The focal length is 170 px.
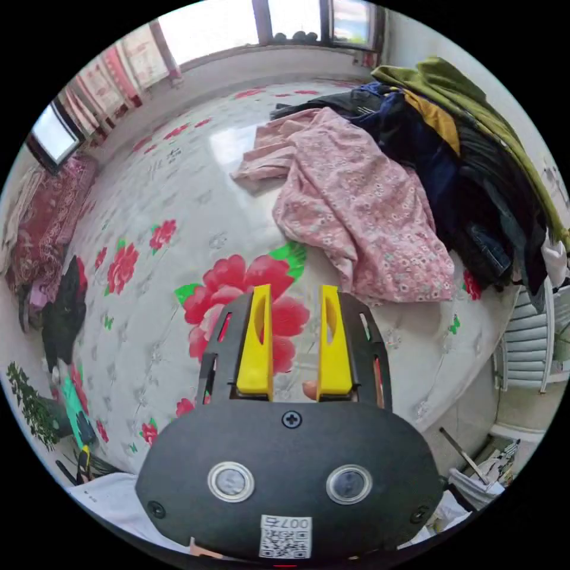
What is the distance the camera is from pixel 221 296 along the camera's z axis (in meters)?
0.214

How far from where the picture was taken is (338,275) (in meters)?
0.211

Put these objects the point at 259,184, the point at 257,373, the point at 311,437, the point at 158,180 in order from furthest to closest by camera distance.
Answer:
the point at 158,180 > the point at 259,184 > the point at 257,373 > the point at 311,437

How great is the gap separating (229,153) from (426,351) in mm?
570

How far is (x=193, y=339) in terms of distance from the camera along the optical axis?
201mm

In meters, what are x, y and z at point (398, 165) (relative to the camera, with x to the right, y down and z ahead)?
(0.199, -0.216, 0.200)

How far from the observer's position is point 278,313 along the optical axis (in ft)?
0.678

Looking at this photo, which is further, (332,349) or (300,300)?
(300,300)

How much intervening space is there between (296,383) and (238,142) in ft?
1.832

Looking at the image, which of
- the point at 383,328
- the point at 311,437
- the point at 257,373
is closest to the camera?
the point at 311,437

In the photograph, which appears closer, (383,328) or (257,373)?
(257,373)

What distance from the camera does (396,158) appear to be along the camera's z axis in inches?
7.92

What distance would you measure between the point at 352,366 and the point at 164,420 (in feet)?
0.951

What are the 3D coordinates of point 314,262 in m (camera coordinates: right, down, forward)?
(0.041, -0.036, 0.220)

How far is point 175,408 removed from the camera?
0.575 ft

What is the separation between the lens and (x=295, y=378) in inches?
7.20

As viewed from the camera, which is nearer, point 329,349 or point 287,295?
point 329,349

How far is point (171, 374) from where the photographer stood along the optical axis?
189 mm

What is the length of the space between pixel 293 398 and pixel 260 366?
14.9cm

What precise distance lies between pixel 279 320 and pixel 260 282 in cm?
5.7

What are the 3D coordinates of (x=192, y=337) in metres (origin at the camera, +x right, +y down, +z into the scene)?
(-0.123, 0.064, 0.202)

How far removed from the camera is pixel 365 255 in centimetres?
18.9

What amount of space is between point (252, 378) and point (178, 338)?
0.199m
